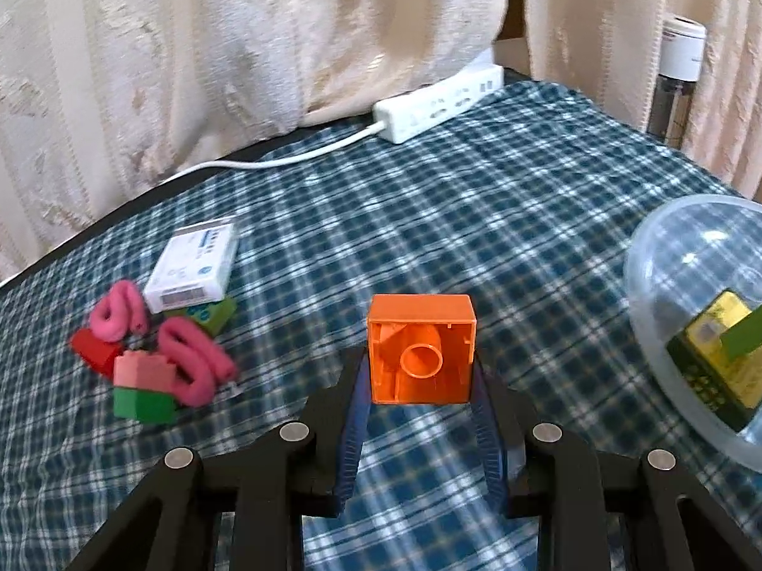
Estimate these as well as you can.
Width-wise, the orange plastic building block at (422, 340) comes in at 31 mm.
Checking the orange plastic building block at (422, 340) against the plaid cloth at (516, 206), the farther from the camera turns out to be the plaid cloth.
